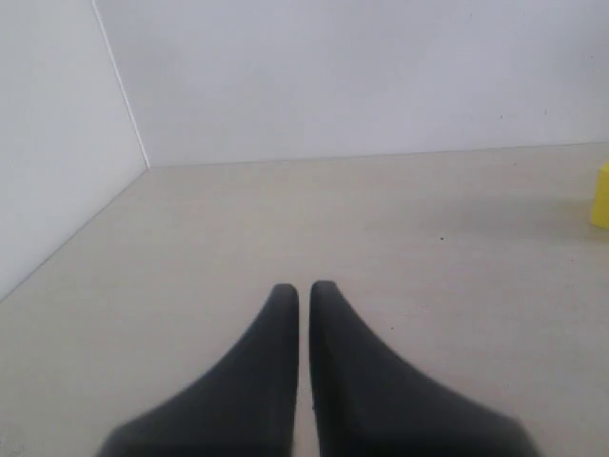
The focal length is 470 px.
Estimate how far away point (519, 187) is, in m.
0.568
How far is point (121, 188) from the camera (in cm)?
72.5
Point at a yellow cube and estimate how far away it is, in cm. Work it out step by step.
Location: (599, 195)
Endpoints: (599, 168), (599, 227)
Span in the image = 227 − 168 = 59 px
Real span ≈ 6.1 cm
Distance = focal length × real span ÷ span in the image = 470 × 6.1 ÷ 59 = 48.6 cm
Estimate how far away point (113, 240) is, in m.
0.577
